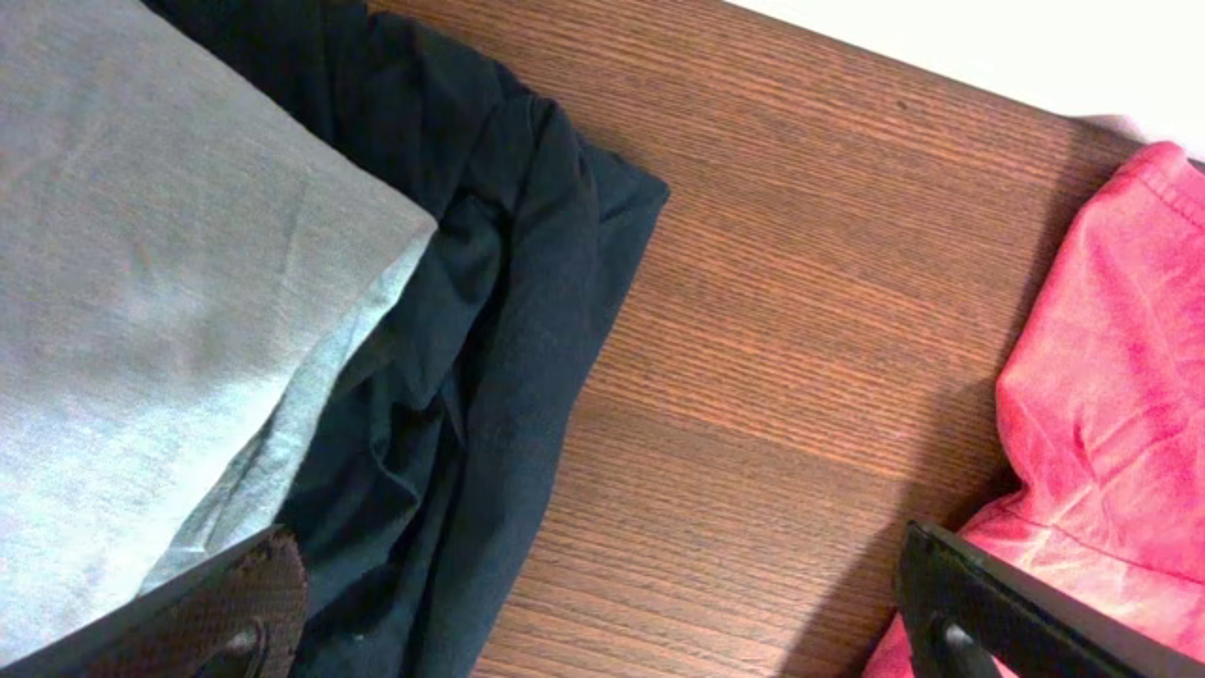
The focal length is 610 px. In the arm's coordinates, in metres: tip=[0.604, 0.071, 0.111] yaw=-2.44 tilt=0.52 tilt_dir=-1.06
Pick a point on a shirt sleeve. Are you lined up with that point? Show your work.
Shirt sleeve: pixel (1111, 379)
Spot straight below the gripper: (565, 456)
Gap right in the image ≈ 0.202 m
Gap up in the image ≈ 0.027 m
Image right, in the arm's axes = (cos(yaw), sin(yaw)) = (cos(-2.44), sin(-2.44)) = (-0.764, -0.645)
Image up, in the arm's axes = (-sin(yaw), cos(yaw)) = (0.645, -0.764)
Move = gap right * image right + gap up * image up = 0.202 * (-0.764, -0.645) + 0.027 * (0.645, -0.764) = (-0.137, -0.151) m
Target = tip + move = (0.604, 0.071) + (-0.137, -0.151) = (0.467, -0.080) m
Distance to move = sqrt((-0.137)^2 + (-0.151)^2) = 0.204 m
Lined up (within 0.02 m)? 0.204 >= 0.02, so no
